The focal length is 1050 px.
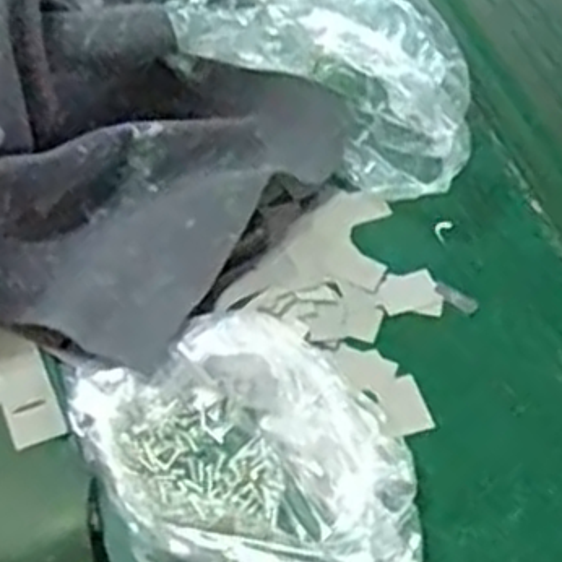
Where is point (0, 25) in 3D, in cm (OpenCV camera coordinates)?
(-13.1, -12.0, 50.3)

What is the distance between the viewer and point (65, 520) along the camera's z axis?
0.477 m

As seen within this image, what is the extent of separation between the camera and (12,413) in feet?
1.642

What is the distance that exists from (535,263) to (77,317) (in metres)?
0.254

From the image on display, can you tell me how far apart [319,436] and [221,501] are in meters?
0.055

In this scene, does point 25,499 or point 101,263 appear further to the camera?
point 101,263

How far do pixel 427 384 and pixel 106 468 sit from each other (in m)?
0.167

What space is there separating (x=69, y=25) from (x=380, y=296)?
0.219 meters

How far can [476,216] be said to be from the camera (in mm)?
606

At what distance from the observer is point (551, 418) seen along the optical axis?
1.725ft

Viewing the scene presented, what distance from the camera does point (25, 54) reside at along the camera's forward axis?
0.521 metres

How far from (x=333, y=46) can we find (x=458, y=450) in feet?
0.752

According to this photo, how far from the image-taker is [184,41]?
0.637 meters

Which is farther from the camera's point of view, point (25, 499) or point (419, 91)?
point (419, 91)

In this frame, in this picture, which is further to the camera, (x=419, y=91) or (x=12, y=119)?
(x=419, y=91)

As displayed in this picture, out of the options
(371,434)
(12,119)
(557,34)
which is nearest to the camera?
(371,434)

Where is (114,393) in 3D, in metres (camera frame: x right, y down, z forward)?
(-0.080, 0.054, 0.506)

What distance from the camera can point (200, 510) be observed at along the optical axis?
0.484 meters

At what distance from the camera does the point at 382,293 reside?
0.568 m

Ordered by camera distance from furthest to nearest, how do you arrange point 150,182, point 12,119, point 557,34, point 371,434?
point 557,34
point 150,182
point 12,119
point 371,434

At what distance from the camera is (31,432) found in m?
0.497

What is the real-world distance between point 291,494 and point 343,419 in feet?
0.145

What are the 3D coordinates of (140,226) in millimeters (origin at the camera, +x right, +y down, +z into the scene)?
(-75, -29, 565)
